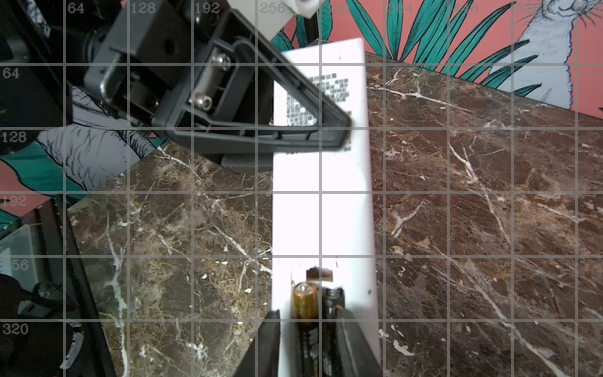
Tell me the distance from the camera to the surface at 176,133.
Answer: Around 10.9 cm
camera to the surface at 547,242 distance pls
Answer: Around 27.4 cm
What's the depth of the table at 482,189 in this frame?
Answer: Around 32.6 cm
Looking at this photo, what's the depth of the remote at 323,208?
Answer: Around 10.8 cm
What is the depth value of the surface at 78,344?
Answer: Around 29.5 cm
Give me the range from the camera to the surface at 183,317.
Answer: Around 30.4 cm
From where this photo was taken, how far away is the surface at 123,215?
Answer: Around 42.4 cm
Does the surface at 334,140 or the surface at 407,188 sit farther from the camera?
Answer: The surface at 407,188
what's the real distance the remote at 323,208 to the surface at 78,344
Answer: Around 38.0 cm
